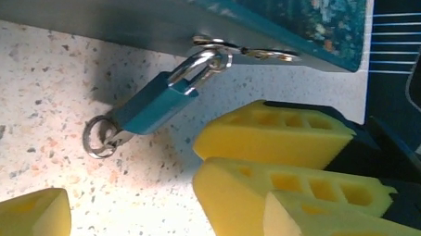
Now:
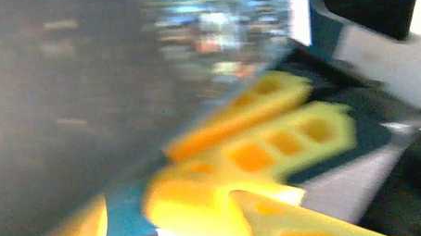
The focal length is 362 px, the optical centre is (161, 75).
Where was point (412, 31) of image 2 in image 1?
out of view
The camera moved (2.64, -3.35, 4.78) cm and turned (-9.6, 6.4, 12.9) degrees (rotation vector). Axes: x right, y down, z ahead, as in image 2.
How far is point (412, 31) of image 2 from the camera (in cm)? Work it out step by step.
Same point in image 1: out of view, so can't triangulate
Depth by eye: about 11.3 cm
